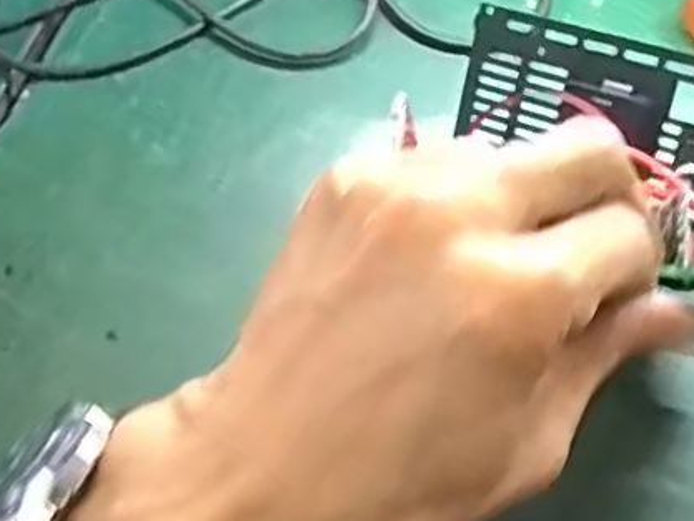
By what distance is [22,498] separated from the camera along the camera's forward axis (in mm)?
234

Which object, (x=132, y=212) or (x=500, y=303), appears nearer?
(x=500, y=303)

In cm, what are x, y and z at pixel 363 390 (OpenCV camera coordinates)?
(0.4, 2.7, 20.3)

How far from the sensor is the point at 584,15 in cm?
57.5

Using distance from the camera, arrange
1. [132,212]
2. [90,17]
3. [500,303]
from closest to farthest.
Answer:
1. [500,303]
2. [132,212]
3. [90,17]

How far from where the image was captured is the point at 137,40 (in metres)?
0.59

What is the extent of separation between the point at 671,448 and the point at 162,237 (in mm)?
286

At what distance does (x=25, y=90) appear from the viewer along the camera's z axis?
1.898 ft

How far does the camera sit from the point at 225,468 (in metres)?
0.22

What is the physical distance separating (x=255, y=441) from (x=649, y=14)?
460mm

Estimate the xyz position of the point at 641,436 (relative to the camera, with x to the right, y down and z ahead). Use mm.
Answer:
(138, 83, 436)

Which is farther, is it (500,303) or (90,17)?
(90,17)

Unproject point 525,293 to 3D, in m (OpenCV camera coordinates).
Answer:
(0.036, 0.007, 0.190)

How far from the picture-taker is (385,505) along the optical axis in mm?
209

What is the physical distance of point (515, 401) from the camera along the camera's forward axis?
0.20 metres

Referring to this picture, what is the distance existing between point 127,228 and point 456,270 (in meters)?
0.36

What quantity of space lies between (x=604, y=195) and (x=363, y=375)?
0.07 meters

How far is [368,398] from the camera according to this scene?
0.20 m

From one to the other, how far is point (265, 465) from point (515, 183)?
8.2cm

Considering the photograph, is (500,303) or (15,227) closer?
(500,303)

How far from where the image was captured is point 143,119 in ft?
1.81

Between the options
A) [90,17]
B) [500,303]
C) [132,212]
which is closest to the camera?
[500,303]

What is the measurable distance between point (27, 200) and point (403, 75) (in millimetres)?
219
